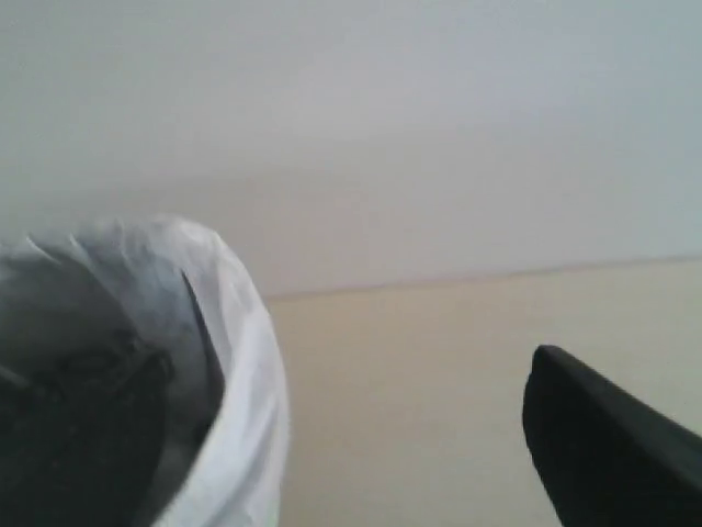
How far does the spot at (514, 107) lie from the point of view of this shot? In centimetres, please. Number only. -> 39.0
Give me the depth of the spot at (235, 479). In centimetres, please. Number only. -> 21.5
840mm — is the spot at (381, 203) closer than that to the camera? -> Yes.
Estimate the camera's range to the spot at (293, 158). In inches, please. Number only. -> 16.3
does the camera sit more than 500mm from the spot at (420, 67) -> No.
